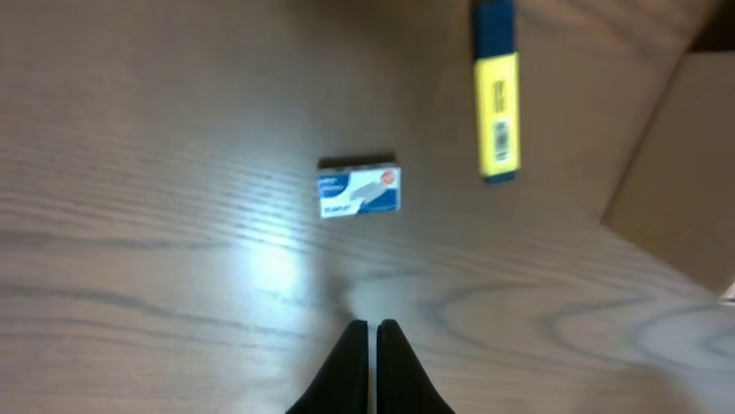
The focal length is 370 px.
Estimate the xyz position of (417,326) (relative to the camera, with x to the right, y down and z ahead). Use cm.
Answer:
(3.9, 9.8, 30.9)

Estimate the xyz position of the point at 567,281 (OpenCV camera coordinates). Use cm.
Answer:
(16.8, 6.2, 31.6)

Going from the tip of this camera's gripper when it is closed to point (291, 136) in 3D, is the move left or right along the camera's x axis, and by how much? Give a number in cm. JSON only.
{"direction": "left", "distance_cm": 5.0}

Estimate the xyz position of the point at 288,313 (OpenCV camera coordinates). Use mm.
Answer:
(-63, 81, 286)

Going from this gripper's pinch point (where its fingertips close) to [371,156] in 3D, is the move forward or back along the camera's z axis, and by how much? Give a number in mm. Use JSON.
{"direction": "forward", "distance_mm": 155}

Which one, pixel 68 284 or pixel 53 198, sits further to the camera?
pixel 68 284

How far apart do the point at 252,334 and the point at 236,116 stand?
0.17 m

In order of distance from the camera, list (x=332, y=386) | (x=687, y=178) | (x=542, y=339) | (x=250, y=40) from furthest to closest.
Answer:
(x=542, y=339), (x=687, y=178), (x=250, y=40), (x=332, y=386)

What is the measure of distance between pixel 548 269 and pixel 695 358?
0.22 metres

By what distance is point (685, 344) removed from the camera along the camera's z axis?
1.207 feet

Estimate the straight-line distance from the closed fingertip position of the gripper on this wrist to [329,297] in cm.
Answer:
19.6

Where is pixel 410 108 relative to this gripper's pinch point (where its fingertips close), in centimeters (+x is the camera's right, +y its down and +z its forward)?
(2.7, -9.8, 14.7)

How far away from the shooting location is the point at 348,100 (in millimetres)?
235

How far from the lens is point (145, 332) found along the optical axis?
27.3cm

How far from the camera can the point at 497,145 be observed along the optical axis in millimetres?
244

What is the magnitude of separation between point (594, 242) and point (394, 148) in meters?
0.19

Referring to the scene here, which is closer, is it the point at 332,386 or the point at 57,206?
the point at 332,386

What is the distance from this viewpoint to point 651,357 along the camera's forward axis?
0.37 metres

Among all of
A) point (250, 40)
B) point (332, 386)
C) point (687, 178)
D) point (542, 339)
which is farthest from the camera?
point (542, 339)

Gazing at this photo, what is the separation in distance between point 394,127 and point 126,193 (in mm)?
176

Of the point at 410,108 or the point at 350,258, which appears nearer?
the point at 410,108

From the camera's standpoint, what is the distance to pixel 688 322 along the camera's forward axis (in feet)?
1.17

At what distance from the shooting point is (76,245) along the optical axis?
0.795 feet

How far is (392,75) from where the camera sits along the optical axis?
233mm

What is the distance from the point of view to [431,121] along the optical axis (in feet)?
0.81

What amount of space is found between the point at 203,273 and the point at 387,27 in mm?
205

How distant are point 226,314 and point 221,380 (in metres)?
0.07
